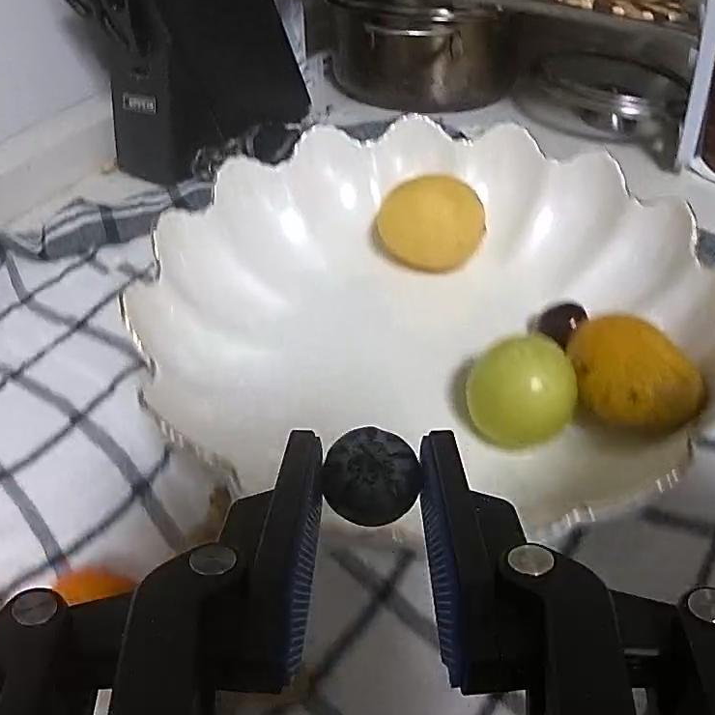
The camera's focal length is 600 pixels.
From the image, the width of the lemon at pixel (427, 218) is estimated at 62 millimetres.
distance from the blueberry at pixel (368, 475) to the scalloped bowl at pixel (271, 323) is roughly 206 millimetres
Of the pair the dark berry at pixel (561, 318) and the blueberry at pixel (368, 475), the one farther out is the dark berry.
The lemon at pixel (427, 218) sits 319 millimetres from the camera.
